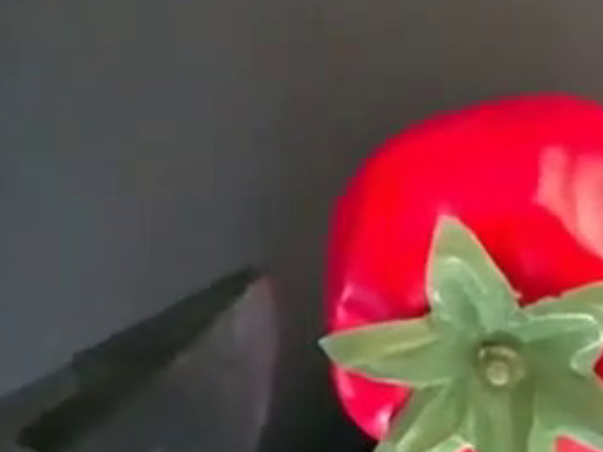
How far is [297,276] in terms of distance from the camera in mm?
183

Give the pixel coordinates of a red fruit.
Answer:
[530, 304]

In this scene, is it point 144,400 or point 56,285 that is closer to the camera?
point 144,400

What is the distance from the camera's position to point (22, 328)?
209mm

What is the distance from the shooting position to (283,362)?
0.19 meters

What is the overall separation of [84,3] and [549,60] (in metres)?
0.11

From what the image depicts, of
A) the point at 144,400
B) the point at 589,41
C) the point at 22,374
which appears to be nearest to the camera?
the point at 144,400

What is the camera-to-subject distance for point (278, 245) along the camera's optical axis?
0.18m

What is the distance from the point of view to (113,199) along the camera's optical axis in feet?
0.64

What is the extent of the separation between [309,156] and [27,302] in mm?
82

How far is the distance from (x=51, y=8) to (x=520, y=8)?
0.363ft

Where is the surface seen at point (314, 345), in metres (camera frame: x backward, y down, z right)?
(-0.184, 0.027, 0.004)

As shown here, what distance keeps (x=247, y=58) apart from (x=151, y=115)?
0.090ft

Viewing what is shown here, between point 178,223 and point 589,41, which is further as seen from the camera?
point 178,223

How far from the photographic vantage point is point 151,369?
7.7 cm

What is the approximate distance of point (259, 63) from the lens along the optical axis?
0.18m

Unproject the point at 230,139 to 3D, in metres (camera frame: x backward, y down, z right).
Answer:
(-0.184, -0.020, -0.015)

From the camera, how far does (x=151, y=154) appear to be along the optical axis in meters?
0.19
